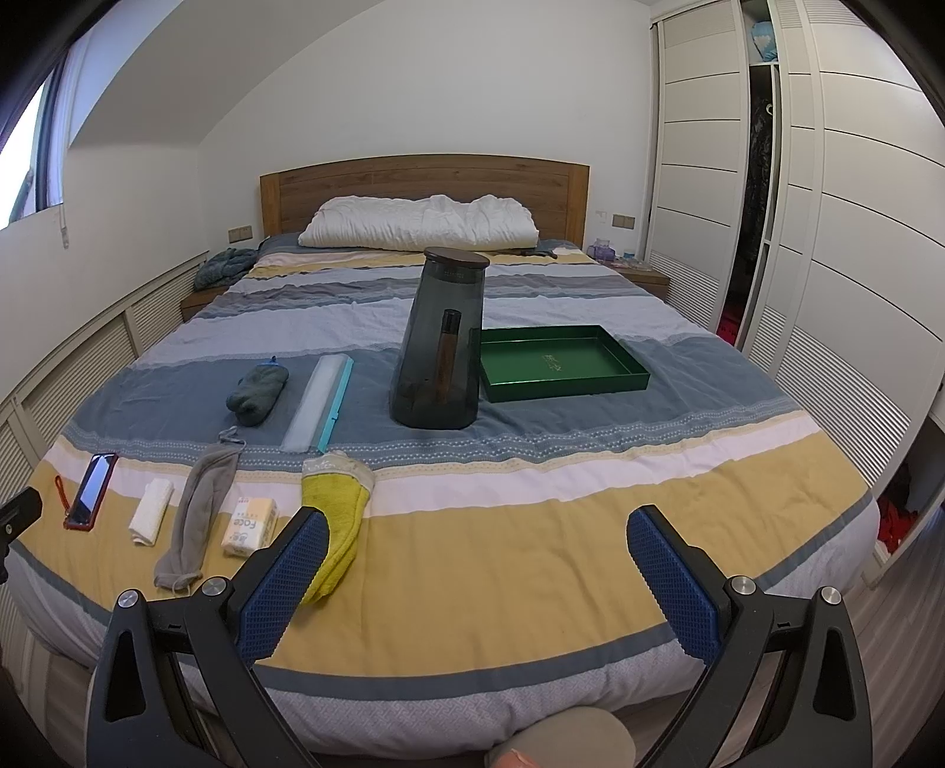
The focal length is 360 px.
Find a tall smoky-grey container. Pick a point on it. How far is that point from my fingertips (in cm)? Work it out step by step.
Where the fingertips would meet: pixel (471, 497), depth ≈ 12.9 cm
Tall smoky-grey container: pixel (434, 390), depth ≈ 47.8 cm
Forward = object depth − fingertip depth = 47.8 − 12.9 = 34.9 cm
Right of the fingertips ≈ -4.5 cm
Down from the fingertips ≈ -4.5 cm
Total distance = √(forward² + right² + down²) = √(34.9² + (-4.5)² + (-4.5)²) = 35.5 cm
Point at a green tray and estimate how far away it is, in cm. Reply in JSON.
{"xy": [553, 361], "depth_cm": 69.0}
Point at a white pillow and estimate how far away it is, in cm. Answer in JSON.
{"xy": [490, 222], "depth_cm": 143.3}
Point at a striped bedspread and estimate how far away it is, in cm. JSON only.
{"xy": [494, 601], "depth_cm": 30.3}
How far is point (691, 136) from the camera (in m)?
1.310
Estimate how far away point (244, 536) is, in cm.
31.7
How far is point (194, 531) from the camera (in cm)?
31.3
